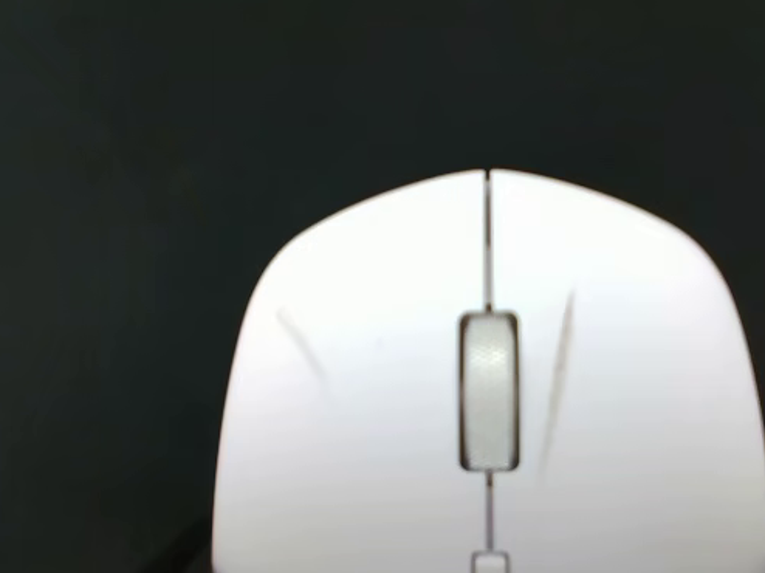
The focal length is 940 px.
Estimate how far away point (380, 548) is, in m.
0.089
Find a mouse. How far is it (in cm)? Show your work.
Pixel: (491, 446)
Edge pixels: (223, 420), (761, 420)
Size in the image = 761 − 223 = 538 px
True size ≈ 5.3 cm
Distance from the camera = focal length × true size / size in the image = 940 × 5.3 / 538 = 9.3 cm
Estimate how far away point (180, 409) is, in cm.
12.7
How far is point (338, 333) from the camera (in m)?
0.093
